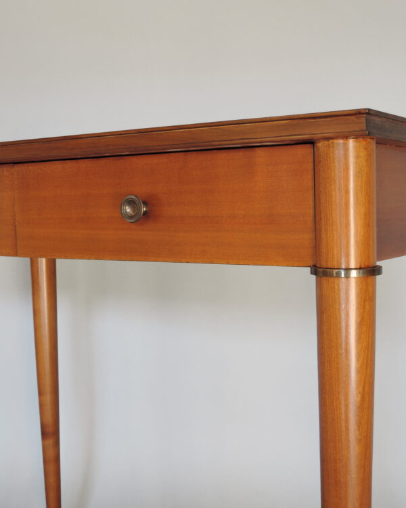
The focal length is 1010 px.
In camera coordinates, the brass ring on leg seen at (346, 271) has a depth of 35.8 inches.
The estimated depth of the point at (90, 243) from the camera is 42.1 inches.
The depth of the point at (266, 224) is 37.5 inches.
The point at (289, 171) is at a depth of 36.9 inches.
In this image, the depth of the point at (302, 177) is roughly 36.6 inches.
